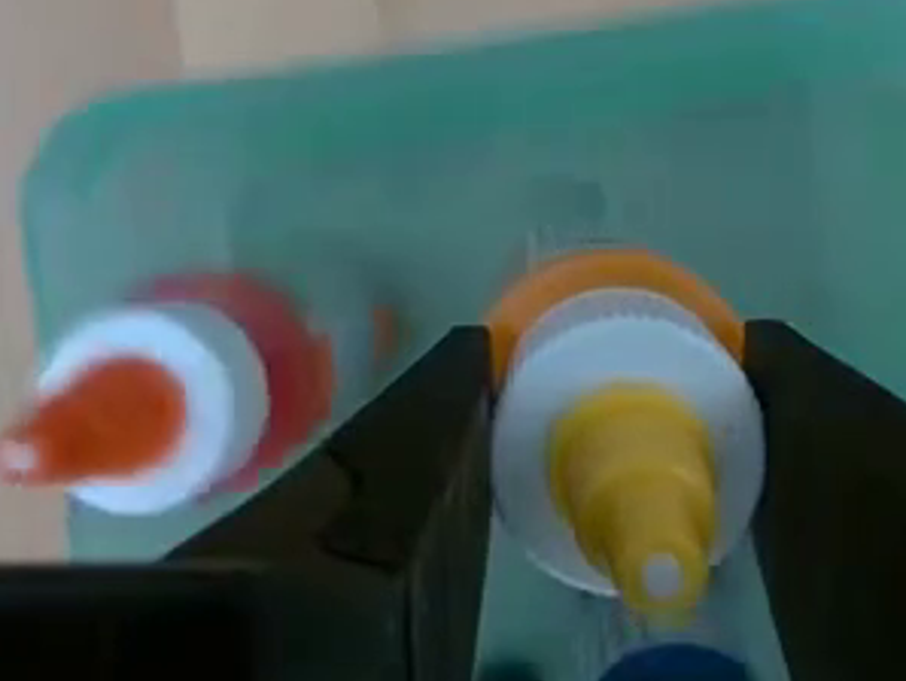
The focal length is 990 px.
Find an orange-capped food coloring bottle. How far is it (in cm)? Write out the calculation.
Position in the image: (193, 384)
Opposite edges: (163, 281), (222, 489)
Apparent size = sqrt((222 - 163)^2 + (489 - 281)^2) = 216 px
True size ≈ 2.9 cm
Distance from the camera = focal length * true size / apparent size = 990 * 2.9 / 216 = 13.3 cm
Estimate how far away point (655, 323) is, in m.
0.09
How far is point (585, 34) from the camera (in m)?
0.22
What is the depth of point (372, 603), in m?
0.05
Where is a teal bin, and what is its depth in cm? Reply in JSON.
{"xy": [886, 144], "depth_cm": 21.5}
